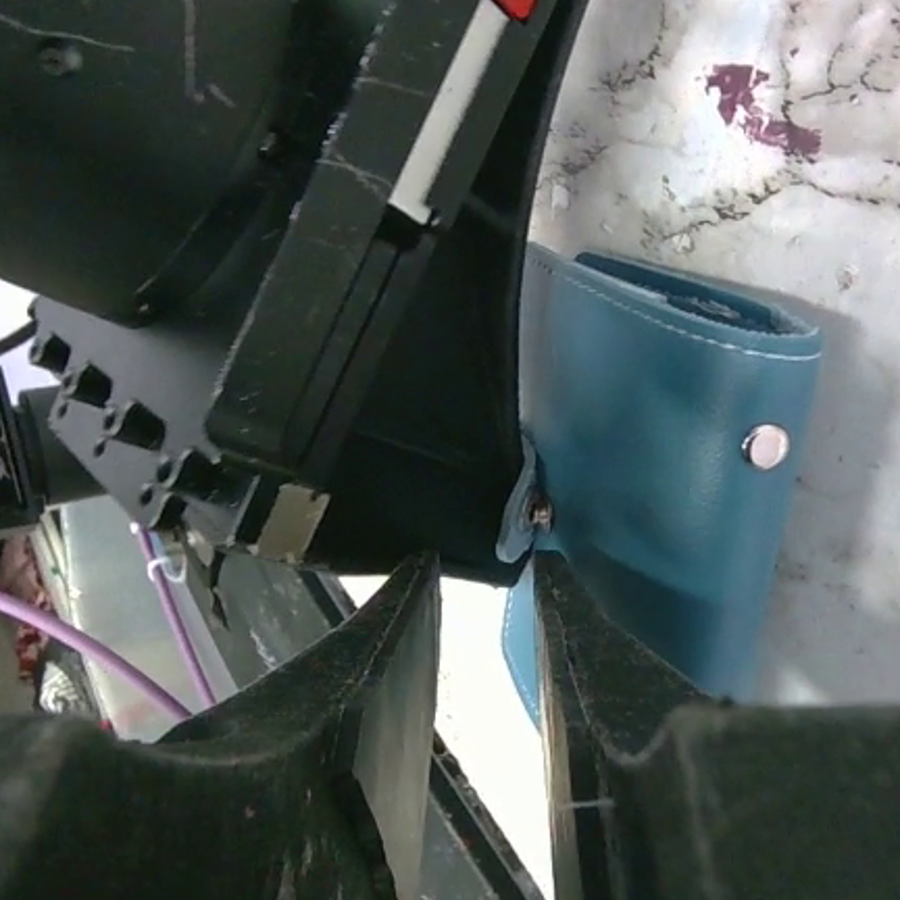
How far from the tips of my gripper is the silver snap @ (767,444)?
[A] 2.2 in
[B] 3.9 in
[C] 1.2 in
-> A
